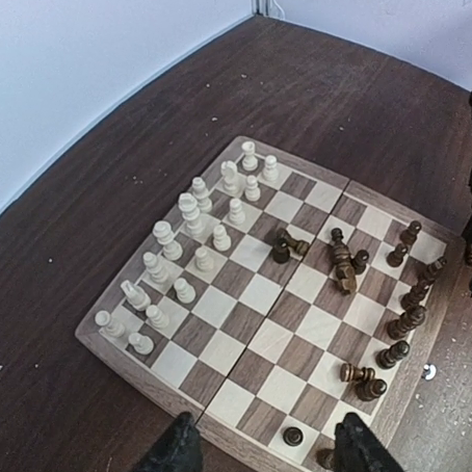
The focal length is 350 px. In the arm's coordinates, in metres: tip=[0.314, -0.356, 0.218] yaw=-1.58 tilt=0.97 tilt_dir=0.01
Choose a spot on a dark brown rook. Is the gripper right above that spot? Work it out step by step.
Dark brown rook: at (371, 389)
Spot straight below the gripper: (274, 436)
Error right in the image ≈ 0.075 m
Error up in the image ≈ 0.033 m
Image right, in the arm's axes = (cos(yaw), sin(yaw)) = (cos(-1.58), sin(-1.58)) = (-0.009, -1.000)
Image up, in the arm's axes = (-sin(yaw), cos(yaw)) = (1.000, -0.009)
Move = error right × image right + error up × image up = 0.075 × (-0.009, -1.000) + 0.033 × (1.000, -0.009) = (0.032, -0.075) m
Target = tip + move = (0.314, -0.356) + (0.032, -0.075) = (0.346, -0.431) m
Distance to move = √(0.032² + (-0.075)²) = 0.082 m
Lined up (within 0.02 m)? 0.082 ≥ 0.02, so no
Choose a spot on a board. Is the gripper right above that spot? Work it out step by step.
Board: at (248, 357)
Spot straight below the gripper: (274, 436)
Error right in the image ≈ -0.021 m
Error up in the image ≈ 0.065 m
Image right, in the arm's axes = (cos(yaw), sin(yaw)) = (cos(-1.58), sin(-1.58)) = (-0.009, -1.000)
Image up, in the arm's axes = (-sin(yaw), cos(yaw)) = (1.000, -0.009)
Move = error right × image right + error up × image up = -0.021 × (-0.009, -1.000) + 0.065 × (1.000, -0.009) = (0.065, 0.020) m
Target = tip + move = (0.314, -0.356) + (0.065, 0.020) = (0.379, -0.336) m
Distance to move = √(0.065² + 0.020²) = 0.068 m
Lined up (within 0.02 m)? 0.068 ≥ 0.02, so no
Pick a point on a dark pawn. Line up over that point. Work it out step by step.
Dark pawn: at (387, 358)
Spot straight below the gripper: (274, 436)
Error right in the image ≈ 0.089 m
Error up in the image ≈ 0.056 m
Image right, in the arm's axes = (cos(yaw), sin(yaw)) = (cos(-1.58), sin(-1.58)) = (-0.009, -1.000)
Image up, in the arm's axes = (-sin(yaw), cos(yaw)) = (1.000, -0.009)
Move = error right × image right + error up × image up = 0.089 × (-0.009, -1.000) + 0.056 × (1.000, -0.009) = (0.055, -0.090) m
Target = tip + move = (0.314, -0.356) + (0.055, -0.090) = (0.369, -0.446) m
Distance to move = √(0.055² + (-0.090)²) = 0.105 m
Lined up already (within 0.02 m)? 0.105 ≥ 0.02, so no
